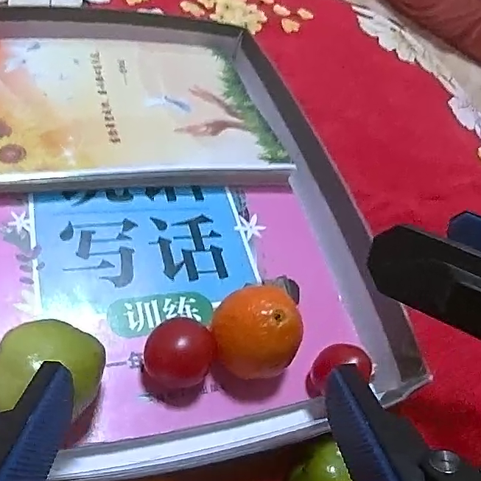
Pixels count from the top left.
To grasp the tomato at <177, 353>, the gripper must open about 30mm.
